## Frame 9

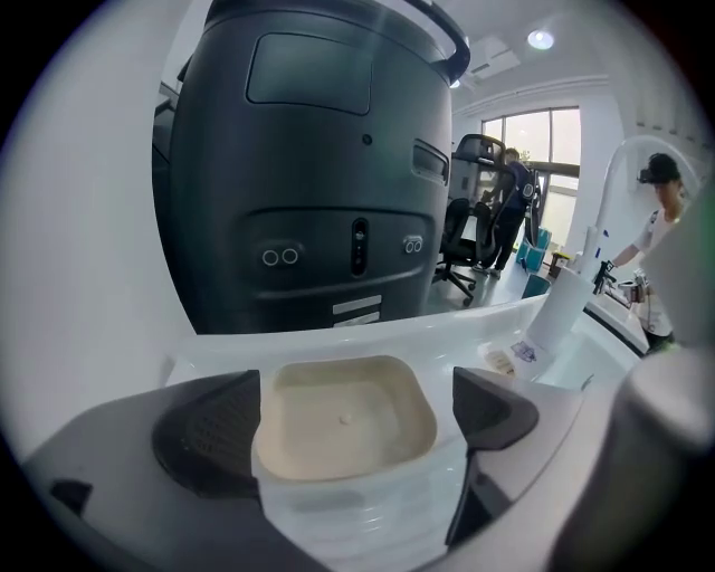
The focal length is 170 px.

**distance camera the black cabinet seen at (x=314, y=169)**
0.18 m.

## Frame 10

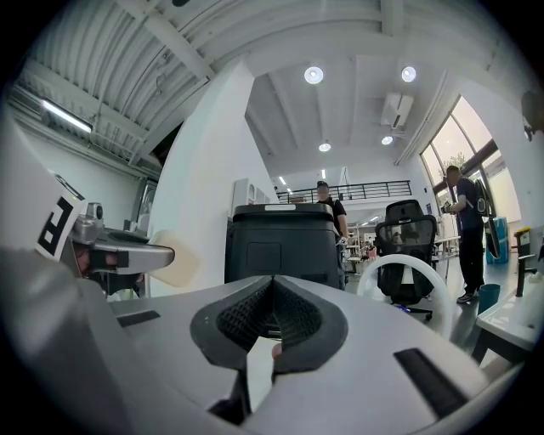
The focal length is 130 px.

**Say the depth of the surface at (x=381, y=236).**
0.94 m.

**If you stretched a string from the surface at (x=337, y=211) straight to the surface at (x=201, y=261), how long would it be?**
1.93 m.

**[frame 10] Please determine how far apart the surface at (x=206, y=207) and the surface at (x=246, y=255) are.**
0.28 m.

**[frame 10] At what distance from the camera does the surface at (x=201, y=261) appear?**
0.43 m.

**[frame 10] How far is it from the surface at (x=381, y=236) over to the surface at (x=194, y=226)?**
1.36 m.

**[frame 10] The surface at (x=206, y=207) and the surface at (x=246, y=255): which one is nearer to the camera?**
The surface at (x=206, y=207).

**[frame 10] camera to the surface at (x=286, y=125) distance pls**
4.89 m.

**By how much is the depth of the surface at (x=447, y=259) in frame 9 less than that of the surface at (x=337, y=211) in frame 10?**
0.72 m.

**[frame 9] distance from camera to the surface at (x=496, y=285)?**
1.54 m.

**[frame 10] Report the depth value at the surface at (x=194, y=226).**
0.41 m.

